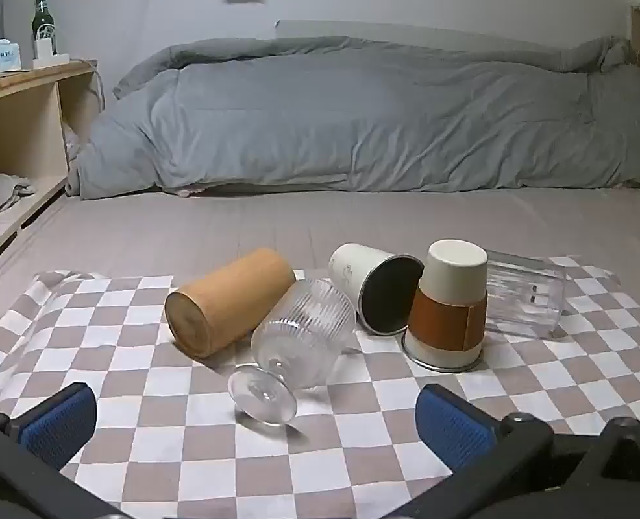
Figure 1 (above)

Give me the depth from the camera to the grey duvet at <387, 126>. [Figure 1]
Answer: 1167 millimetres
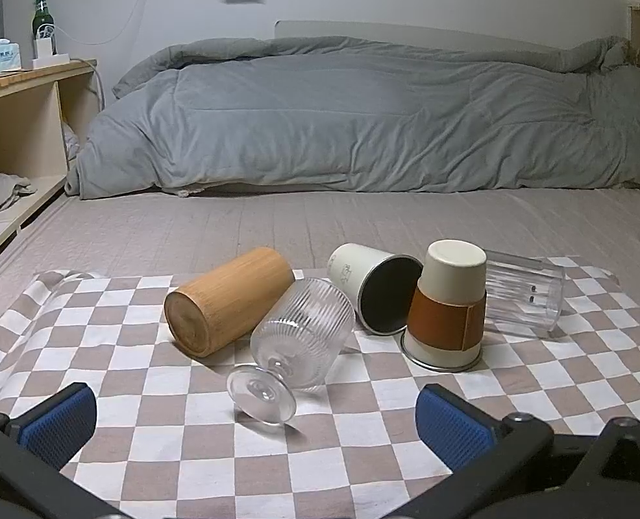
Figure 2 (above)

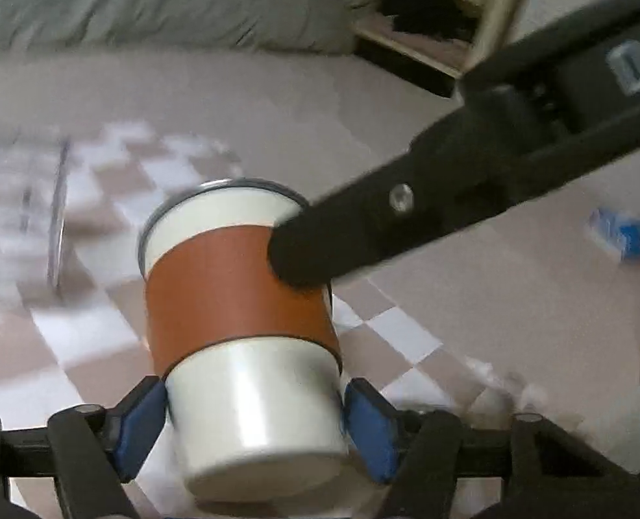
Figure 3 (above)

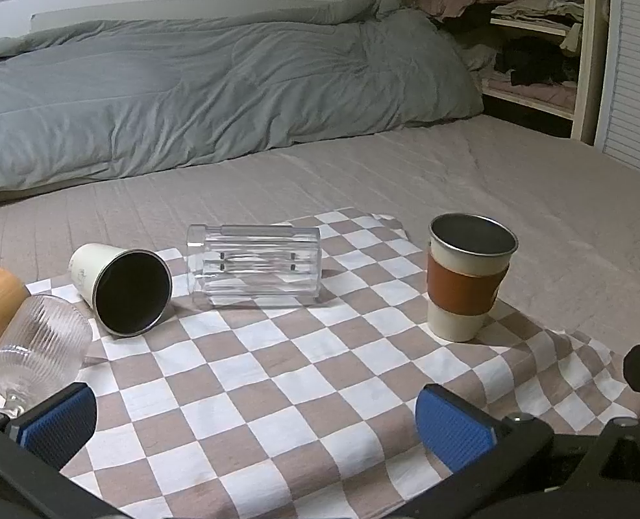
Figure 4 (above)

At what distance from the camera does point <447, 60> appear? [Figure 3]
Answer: 1294 millimetres
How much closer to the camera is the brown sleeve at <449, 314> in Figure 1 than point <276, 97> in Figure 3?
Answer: 418 millimetres
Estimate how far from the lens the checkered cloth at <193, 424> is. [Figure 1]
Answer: 369 millimetres
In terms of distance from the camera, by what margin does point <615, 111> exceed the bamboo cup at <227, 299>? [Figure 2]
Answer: 900 millimetres
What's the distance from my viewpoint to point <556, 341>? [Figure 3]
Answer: 473 millimetres
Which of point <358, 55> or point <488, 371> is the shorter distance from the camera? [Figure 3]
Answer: Point <488, 371>
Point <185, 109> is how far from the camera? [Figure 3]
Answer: 669 millimetres
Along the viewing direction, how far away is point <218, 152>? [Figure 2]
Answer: 1073 millimetres
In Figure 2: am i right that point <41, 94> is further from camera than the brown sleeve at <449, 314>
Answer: Yes
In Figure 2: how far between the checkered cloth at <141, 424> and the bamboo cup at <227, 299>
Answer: 139 millimetres
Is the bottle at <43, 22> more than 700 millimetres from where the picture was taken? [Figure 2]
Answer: Yes
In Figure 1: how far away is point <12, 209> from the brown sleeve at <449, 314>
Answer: 896 millimetres
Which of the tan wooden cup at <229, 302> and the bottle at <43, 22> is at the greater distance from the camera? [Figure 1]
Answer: The bottle
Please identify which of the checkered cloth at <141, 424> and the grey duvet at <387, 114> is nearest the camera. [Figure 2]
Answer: The checkered cloth
